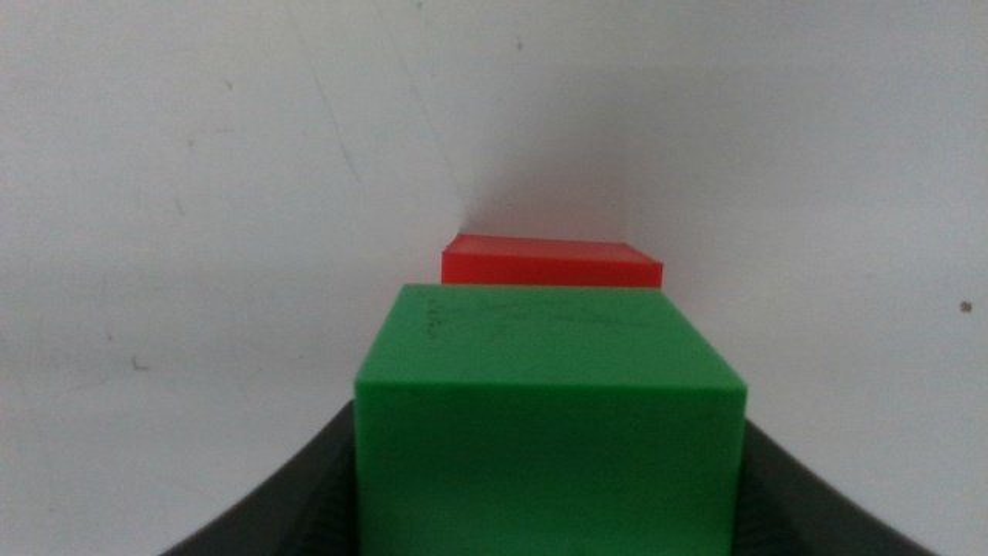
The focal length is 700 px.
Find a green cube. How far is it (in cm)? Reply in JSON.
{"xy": [550, 417], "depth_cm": 9.3}
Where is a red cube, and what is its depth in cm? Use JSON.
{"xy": [551, 261], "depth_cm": 17.4}
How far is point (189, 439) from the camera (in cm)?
21.7
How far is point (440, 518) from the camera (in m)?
0.10
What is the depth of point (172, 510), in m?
0.22
